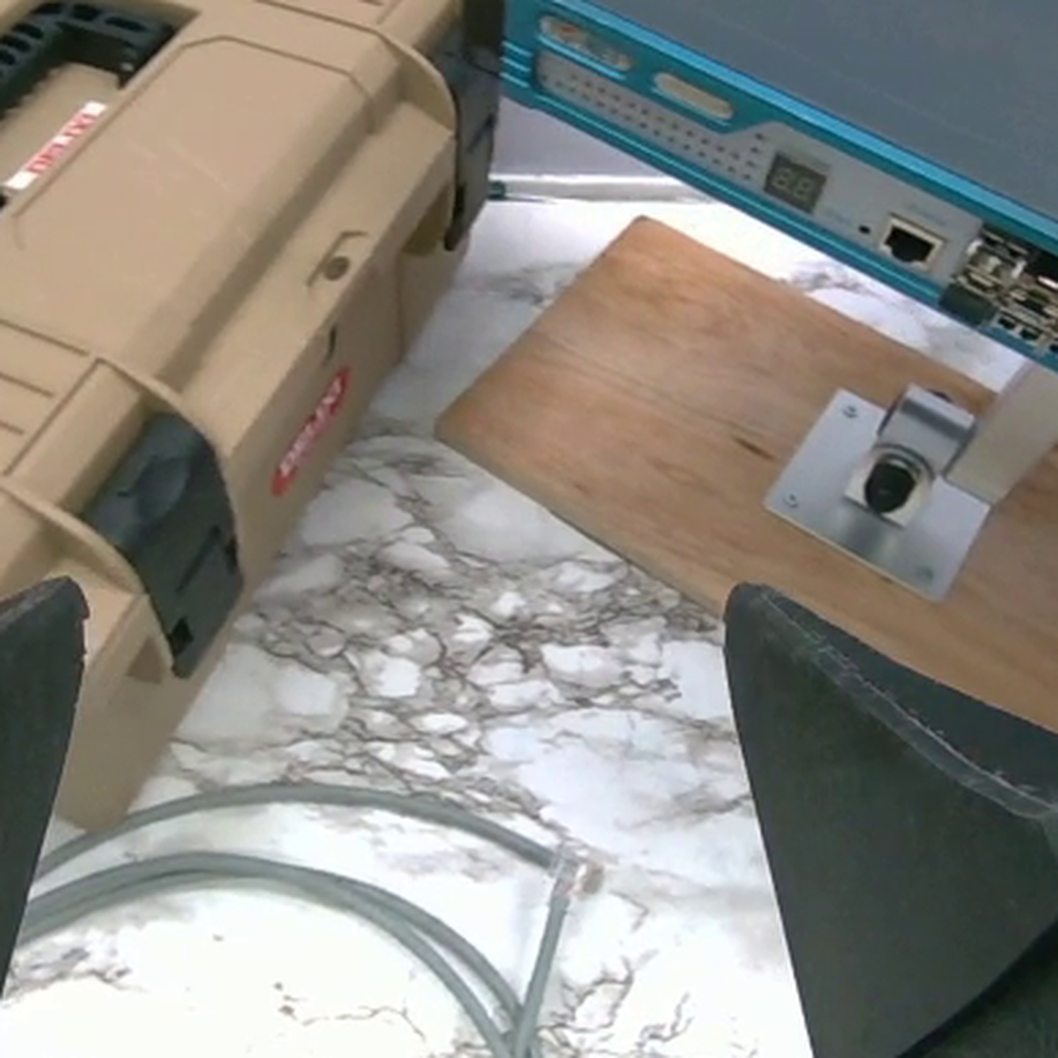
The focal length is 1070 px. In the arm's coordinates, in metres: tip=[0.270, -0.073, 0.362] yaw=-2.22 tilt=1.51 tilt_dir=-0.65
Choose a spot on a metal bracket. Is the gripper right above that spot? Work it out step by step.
Metal bracket: pixel (901, 484)
Going straight down, the gripper lands at: (422, 1029)
Offset right in the image ≈ 0.231 m
Offset up in the image ≈ 0.231 m
Image right, in the arm's axes = (cos(yaw), sin(yaw)) = (cos(-2.22), sin(-2.22)) = (-0.605, -0.797)
Image up, in the arm's axes = (-sin(yaw), cos(yaw)) = (0.797, -0.605)
Move = offset right × image right + offset up × image up = 0.231 × (-0.605, -0.797) + 0.231 × (0.797, -0.605) = (0.044, -0.324) m
New position = tip + move = (0.270, -0.073) + (0.044, -0.324) = (0.314, -0.397) m
Distance to move = √(0.044² + (-0.324)²) = 0.327 m
Lined up (within 0.02 m)? 0.327 ≥ 0.02, so no
